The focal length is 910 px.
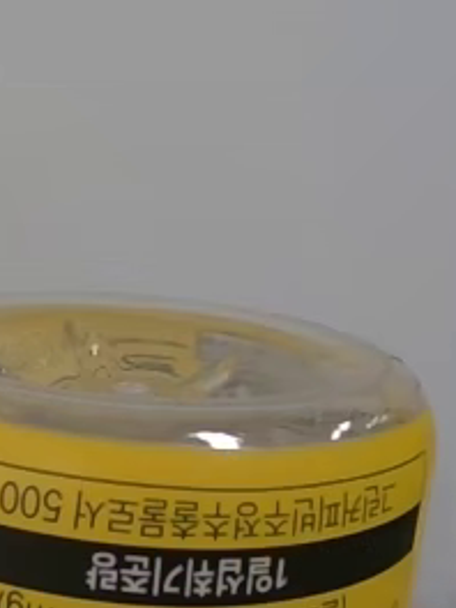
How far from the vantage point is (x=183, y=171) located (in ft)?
1.119

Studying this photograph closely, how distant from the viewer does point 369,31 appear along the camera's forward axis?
37.9 centimetres

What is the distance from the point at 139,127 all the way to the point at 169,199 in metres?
0.030

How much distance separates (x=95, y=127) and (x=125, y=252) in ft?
0.155

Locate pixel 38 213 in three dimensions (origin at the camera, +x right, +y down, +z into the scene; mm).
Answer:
(-66, -31, 309)

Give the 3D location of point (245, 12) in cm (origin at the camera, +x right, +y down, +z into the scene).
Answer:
(0.6, -10.8, 34.1)

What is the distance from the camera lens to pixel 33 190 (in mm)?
306

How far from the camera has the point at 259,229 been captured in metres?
0.371

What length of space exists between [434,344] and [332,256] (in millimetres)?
88

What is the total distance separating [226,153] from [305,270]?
0.067m

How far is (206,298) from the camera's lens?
363 millimetres

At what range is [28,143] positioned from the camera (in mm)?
301

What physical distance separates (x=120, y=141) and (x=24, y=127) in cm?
3.8

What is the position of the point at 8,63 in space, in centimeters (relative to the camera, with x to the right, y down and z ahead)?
(-7.2, -7.9, 29.1)

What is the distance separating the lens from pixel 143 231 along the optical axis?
33.7 cm

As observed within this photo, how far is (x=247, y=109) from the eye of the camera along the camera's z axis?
1.157 ft

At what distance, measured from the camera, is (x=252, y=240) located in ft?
1.213
